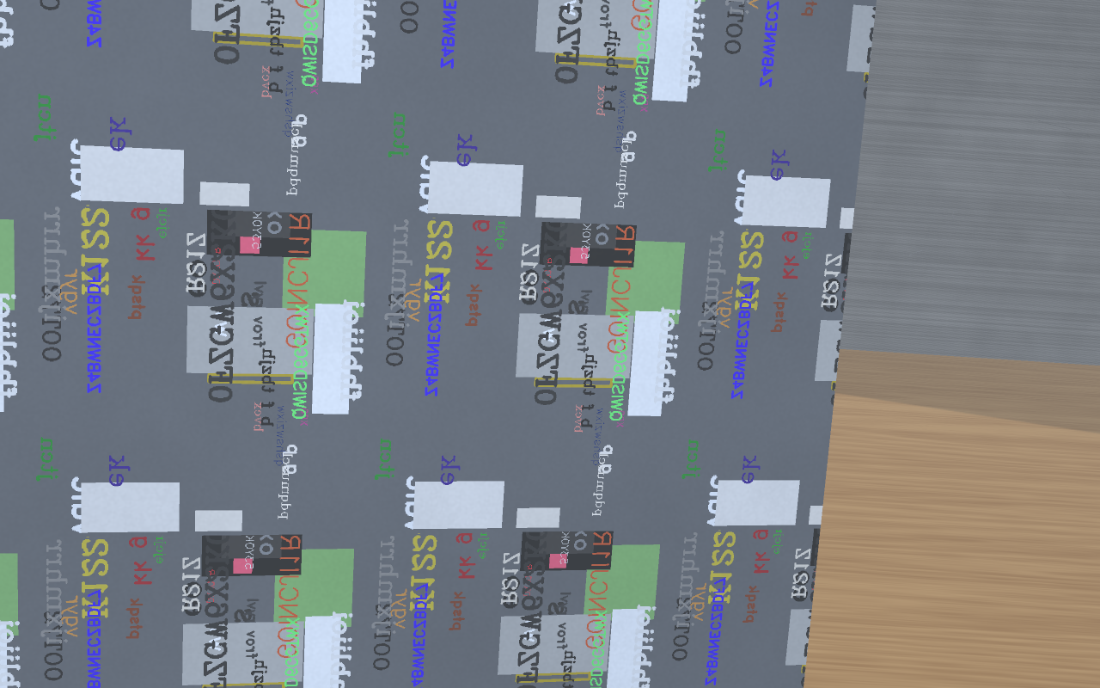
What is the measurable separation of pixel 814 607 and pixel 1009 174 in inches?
23.12

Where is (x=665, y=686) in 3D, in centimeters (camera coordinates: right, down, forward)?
(2.3, 6.8, 29.4)

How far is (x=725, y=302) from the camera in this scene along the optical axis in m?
0.279

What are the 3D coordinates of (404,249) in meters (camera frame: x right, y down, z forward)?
(-0.026, -0.017, 0.264)

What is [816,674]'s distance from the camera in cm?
42.1

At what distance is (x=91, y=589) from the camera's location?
26.5 centimetres

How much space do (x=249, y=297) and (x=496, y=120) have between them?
54 millimetres

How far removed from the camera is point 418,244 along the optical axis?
0.264 meters

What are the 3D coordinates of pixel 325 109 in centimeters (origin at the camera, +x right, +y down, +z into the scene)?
(-3.9, -4.1, 25.6)

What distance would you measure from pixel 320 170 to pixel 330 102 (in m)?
0.012

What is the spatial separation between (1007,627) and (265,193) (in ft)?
1.012

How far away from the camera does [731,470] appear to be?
0.287 m

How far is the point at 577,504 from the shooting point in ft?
0.924

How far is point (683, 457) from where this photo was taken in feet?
0.932

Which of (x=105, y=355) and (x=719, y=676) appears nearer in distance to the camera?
(x=105, y=355)

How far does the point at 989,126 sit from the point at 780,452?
0.746 metres

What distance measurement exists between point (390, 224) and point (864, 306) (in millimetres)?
775

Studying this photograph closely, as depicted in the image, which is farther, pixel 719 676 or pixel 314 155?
pixel 719 676

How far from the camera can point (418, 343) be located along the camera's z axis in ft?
0.879

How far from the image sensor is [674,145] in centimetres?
27.0
